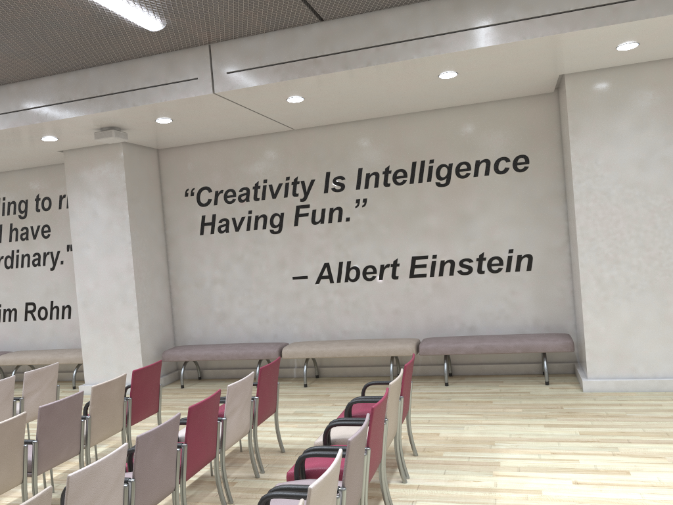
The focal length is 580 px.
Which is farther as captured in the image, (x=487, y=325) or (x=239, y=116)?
(x=487, y=325)

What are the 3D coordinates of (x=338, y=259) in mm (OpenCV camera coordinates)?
(32, 89, 8132)

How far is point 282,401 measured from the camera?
711cm

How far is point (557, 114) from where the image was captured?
724 cm

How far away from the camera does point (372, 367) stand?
8.00 metres

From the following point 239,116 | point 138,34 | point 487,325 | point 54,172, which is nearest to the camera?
point 138,34

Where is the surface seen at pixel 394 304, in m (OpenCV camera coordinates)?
(0.79, 0.70, 7.94)

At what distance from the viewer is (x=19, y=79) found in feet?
21.5

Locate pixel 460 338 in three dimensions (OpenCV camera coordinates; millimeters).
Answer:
(1548, 1073, 7280)

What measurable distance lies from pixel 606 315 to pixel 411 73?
3.37 metres

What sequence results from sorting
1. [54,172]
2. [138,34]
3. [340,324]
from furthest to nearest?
1. [54,172]
2. [340,324]
3. [138,34]

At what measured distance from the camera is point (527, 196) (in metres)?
7.39

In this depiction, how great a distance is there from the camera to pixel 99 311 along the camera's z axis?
27.2 feet

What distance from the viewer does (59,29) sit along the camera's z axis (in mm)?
5258

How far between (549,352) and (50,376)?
18.0ft

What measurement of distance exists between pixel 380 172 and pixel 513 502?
4.85m

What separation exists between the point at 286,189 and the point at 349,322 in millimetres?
2087

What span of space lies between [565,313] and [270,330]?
402 cm

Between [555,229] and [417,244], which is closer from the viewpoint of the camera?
[555,229]

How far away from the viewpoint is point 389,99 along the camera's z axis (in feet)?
22.5

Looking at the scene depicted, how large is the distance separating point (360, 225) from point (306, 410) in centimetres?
266

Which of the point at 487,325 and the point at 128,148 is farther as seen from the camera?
the point at 128,148

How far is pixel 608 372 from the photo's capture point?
21.1 feet
